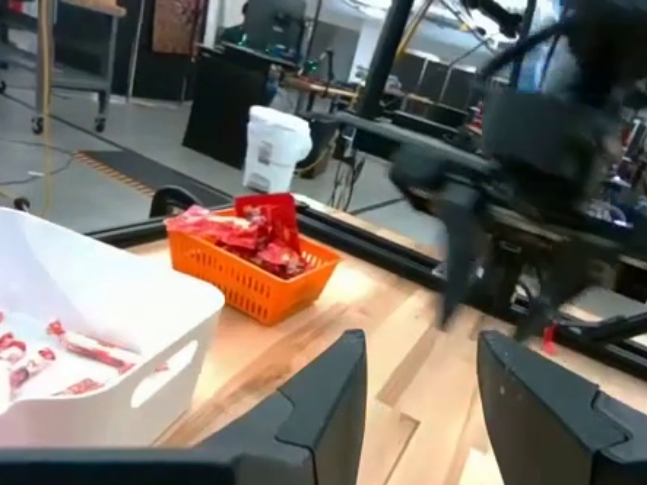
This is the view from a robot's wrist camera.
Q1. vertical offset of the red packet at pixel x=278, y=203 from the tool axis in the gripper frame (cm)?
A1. 5.5 down

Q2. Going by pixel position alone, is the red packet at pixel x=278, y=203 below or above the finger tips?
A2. above

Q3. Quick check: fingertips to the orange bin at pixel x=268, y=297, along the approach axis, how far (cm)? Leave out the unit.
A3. 29.9

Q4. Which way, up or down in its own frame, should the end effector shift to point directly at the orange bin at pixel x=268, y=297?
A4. down

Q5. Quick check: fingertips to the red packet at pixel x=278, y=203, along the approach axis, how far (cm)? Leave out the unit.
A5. 40.9

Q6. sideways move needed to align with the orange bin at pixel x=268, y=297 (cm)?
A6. 11.4 left

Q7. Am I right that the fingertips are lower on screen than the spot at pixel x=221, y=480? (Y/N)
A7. N

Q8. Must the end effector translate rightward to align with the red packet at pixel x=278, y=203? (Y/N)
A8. N

